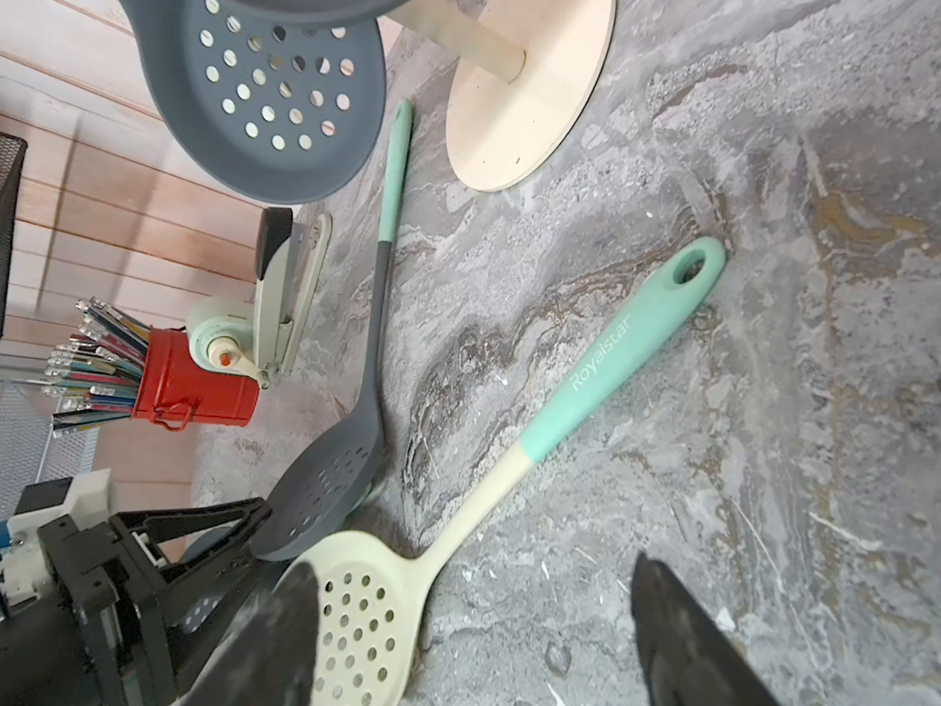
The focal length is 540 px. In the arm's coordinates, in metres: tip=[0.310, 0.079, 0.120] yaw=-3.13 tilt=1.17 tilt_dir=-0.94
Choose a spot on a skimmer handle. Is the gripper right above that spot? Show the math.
Skimmer handle: at (680, 282)
Going straight down, the gripper lands at: (784, 569)
Gap right in the picture ≈ -0.017 m
Gap up in the picture ≈ 0.086 m
Picture right, in the arm's axes = (cos(yaw), sin(yaw)) = (cos(-3.13), sin(-3.13)) = (-1.000, -0.012)
Picture up, in the arm's axes = (-sin(yaw), cos(yaw)) = (0.012, -1.000)
Move = gap right × picture right + gap up × picture up = -0.017 × (-1.000, -0.012) + 0.086 × (0.012, -1.000) = (0.018, -0.086) m
New position = tip + move = (0.310, 0.079) + (0.018, -0.086) = (0.328, -0.007) m
Length of the move = √(0.018² + (-0.086)²) = 0.088 m
Lined up (within 0.02 m)? 0.088 ≥ 0.02, so no
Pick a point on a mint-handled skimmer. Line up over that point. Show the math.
Mint-handled skimmer: at (376, 585)
Going straight down, the gripper lands at: (784, 569)
Gap right in the picture ≈ -0.224 m
Gap up in the picture ≈ -0.020 m
Picture right, in the arm's axes = (cos(yaw), sin(yaw)) = (cos(-3.13), sin(-3.13)) = (-1.000, -0.012)
Picture up, in the arm's axes = (-sin(yaw), cos(yaw)) = (0.012, -1.000)
Move = gap right × picture right + gap up × picture up = -0.224 × (-1.000, -0.012) + (-0.020) × (0.012, -1.000) = (0.224, 0.023) m
New position = tip + move = (0.310, 0.079) + (0.224, 0.023) = (0.534, 0.102) m
Length of the move = √(0.224² + 0.023²) = 0.225 m
Lined up before the move (within 0.02 m)? 0.225 ≥ 0.02, so no
